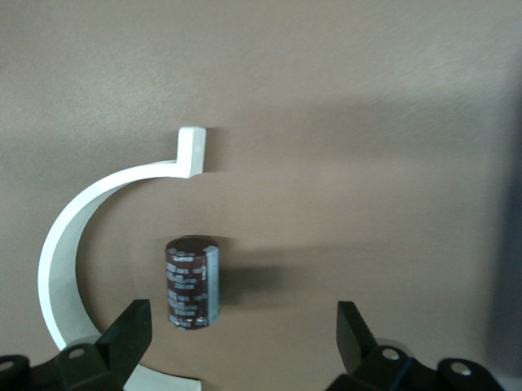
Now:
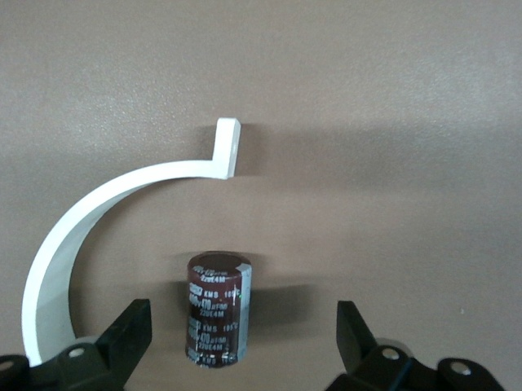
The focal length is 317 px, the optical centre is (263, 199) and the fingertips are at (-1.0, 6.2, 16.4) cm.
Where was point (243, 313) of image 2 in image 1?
[212, 286]
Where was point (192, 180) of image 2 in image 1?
[163, 179]
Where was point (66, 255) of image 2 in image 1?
[69, 241]
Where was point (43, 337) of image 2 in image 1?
[57, 305]
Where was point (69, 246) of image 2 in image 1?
[72, 234]
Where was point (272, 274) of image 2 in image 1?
[239, 253]
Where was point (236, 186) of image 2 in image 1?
[205, 181]
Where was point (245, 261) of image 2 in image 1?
[212, 244]
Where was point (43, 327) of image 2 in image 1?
[56, 298]
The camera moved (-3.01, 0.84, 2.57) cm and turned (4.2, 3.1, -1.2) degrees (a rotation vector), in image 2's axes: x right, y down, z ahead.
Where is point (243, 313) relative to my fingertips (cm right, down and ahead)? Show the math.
Same point in image 1: (212, 286)
Lens distortion: small
Corrected for the turn = (212, 286) rotated by (-4.2, -3.1, 1.2) degrees = (191, 311)
Disparity in x = 191 − 243 = -52 px
Pixels from centre = 191 − 263 = -72 px
Depth = (focal length × move right − pixels from centre × move ahead) / disparity = (317 × (-3.01) − (-72) × 2.57) / (-52) = (-954.17 − (-185.04)) / (-52) = -769.13 / (-52) = 14.8 cm
Right of the camera = (x − centre x) × depth / focal length = (243 − 263) × 14.8 / 317 = -0.9 cm
Down from the camera = (y − centre y) × depth / focal length = (313 − 199) × 14.8 / 317 = 5.3 cm
Offset = (right, down, depth) − fingertips = (-0.9, 5.3, 14.8) − (-1.0, 6.2, 16.4) = (0.1, -0.9, -1.6) cm
Would closing now pinch that exact spot? yes
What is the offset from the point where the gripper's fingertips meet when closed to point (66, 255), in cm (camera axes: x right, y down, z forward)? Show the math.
Same point in image 1: (69, 241)
Lens distortion: small
Corrected for the turn = (69, 241) rotated by (-4.2, -3.1, 1.2) degrees = (41, 262)
Disparity in x = 41 − 66 = -25 px
Pixels from centre = 41 − 263 = -222 px
Depth = (focal length × move right − pixels from centre × move ahead) / disparity = (317 × (-3.01) − (-222) × 2.57) / (-25) = (-954.17 − (-570.54)) / (-25) = -383.63 / (-25) = 15.3 cm
Right of the camera = (x − centre x) × depth / focal length = (66 − 263) × 15.3 / 317 = -9.5 cm
Down from the camera = (y − centre y) × depth / focal length = (255 − 199) × 15.3 / 317 = 2.7 cm
Offset = (right, down, depth) − fingertips = (-9.5, 2.7, 15.3) − (-1.0, 6.2, 16.4) = (-8.5, -3.5, -1.1) cm
Would closing now pinch that exact spot? no
